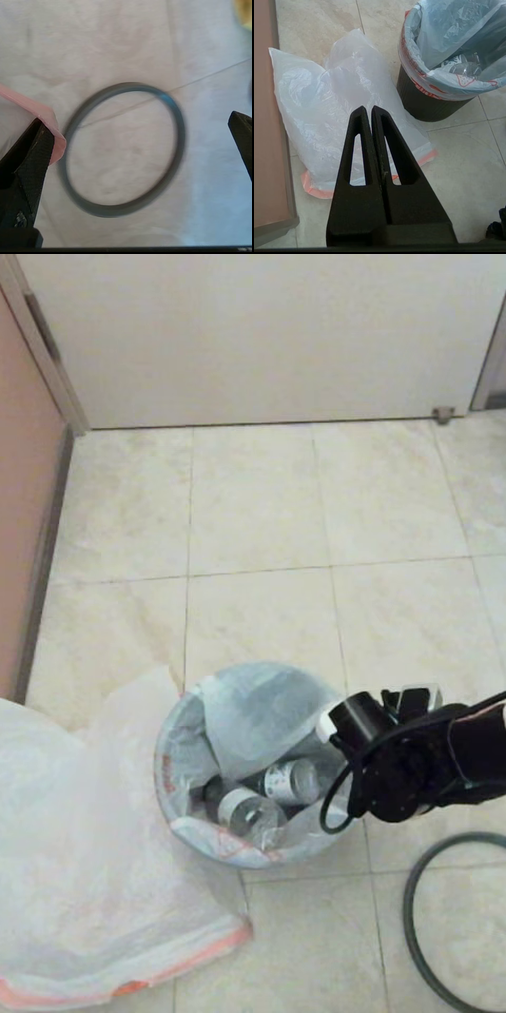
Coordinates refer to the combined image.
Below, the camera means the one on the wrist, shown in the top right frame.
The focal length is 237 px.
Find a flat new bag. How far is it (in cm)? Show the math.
Location: (335, 99)
Opposite edges: (285, 128), (397, 93)
Apparent size = sqrt((397 - 285)^2 + (128 - 93)^2) = 117 px
True size: about 30.1 cm
Distance from the camera = focal length * true size / apparent size = 237 * 30.1 / 117 = 61.0 cm
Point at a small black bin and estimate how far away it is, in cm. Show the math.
Location: (426, 106)
Opposite edges: (396, 85), (453, 113)
Apparent size = sqrt((453 - 396)^2 + (113 - 85)^2) = 64 px
True size: about 16.9 cm
Distance from the camera = focal length * true size / apparent size = 237 * 16.9 / 64 = 62.6 cm
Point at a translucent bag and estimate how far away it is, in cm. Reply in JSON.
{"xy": [466, 38], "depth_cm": 53.7}
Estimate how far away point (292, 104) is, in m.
0.586
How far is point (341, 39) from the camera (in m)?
0.747
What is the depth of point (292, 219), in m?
0.589
